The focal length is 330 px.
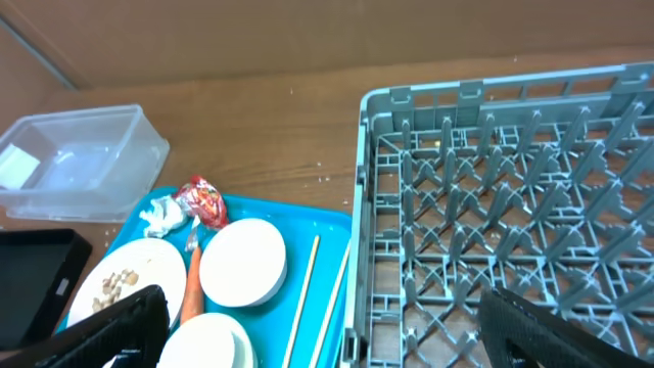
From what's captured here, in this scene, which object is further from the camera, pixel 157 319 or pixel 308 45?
pixel 308 45

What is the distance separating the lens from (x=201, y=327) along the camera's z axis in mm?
353

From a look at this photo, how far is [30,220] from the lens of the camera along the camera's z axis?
2.131 ft

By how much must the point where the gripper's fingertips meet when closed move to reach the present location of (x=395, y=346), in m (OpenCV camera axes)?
(0.082, 0.150, 0.279)

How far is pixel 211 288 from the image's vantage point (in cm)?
42.5

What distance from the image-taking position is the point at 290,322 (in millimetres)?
420

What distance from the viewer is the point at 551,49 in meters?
0.581

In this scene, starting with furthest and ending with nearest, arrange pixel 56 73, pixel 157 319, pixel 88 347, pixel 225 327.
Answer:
pixel 56 73
pixel 225 327
pixel 157 319
pixel 88 347

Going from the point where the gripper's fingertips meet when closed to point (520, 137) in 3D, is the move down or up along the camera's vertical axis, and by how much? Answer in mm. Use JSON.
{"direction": "up", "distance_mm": 97}

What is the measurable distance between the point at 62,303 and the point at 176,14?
0.562 m

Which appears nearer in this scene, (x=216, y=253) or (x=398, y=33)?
(x=216, y=253)

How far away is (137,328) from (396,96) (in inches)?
18.07

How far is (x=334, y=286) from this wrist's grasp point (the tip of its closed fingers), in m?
0.353

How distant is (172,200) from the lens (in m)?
0.544

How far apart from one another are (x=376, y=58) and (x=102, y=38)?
2.067ft

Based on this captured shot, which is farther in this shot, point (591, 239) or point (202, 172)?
point (202, 172)

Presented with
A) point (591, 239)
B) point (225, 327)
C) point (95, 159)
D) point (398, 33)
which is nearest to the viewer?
point (225, 327)

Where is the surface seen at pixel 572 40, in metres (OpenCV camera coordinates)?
(0.426, -0.243, 0.562)

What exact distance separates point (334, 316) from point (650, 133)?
1.605 ft

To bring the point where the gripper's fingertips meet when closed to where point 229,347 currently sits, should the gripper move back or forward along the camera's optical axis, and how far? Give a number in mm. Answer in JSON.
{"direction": "forward", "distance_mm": 239}

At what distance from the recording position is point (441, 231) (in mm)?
441

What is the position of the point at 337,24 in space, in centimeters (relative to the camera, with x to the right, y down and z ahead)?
(2.5, -29.6, 61.6)

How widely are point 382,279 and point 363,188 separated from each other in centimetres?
12.1

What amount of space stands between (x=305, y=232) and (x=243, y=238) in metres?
0.089

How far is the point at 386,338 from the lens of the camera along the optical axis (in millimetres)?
380

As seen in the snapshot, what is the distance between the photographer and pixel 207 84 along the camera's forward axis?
30.67 inches

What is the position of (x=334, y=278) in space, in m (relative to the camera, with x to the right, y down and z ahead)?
(0.014, 0.127, 0.440)
